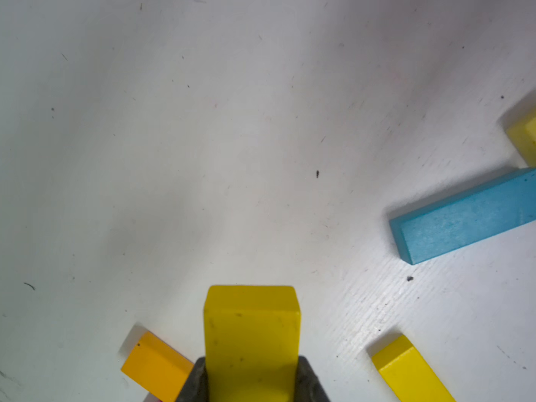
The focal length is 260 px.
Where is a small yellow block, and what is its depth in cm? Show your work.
Location: (400, 364)
Endpoints: (400, 399), (434, 374)
Span in the image = √((434 − 400)² + (399 − 374)²) = 42 px
Physical span ≈ 2.9 cm
Depth = focal length × physical span ÷ span in the image = 260 × 2.9 ÷ 42 = 18.0 cm
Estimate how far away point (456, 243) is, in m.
0.166
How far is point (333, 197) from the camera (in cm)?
18.2
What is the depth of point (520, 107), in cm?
16.6
